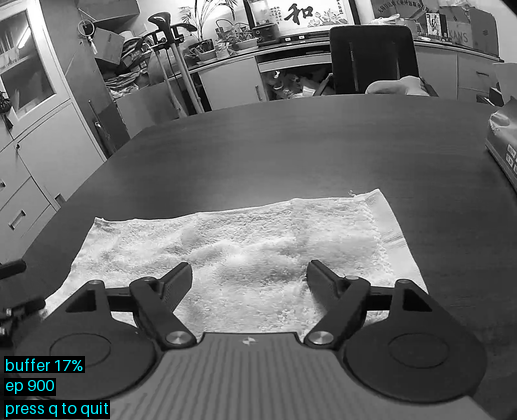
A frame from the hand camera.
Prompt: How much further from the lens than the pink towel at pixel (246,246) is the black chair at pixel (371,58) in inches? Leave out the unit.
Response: 27.6

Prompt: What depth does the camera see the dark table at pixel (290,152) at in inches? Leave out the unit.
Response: 12.0

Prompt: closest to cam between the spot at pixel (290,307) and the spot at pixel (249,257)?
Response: spot at pixel (290,307)

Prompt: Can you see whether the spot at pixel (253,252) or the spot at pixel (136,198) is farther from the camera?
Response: spot at pixel (136,198)

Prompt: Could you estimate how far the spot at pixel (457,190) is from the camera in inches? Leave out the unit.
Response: 7.0

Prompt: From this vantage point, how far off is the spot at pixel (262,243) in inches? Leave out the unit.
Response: 7.7

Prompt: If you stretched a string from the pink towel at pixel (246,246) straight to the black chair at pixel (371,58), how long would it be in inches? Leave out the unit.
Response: 47.4

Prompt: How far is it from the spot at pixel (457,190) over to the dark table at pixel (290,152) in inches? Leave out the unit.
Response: 8.3

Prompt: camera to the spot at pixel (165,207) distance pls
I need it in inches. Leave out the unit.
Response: 11.3

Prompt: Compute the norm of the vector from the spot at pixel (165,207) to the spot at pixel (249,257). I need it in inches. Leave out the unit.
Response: 5.9

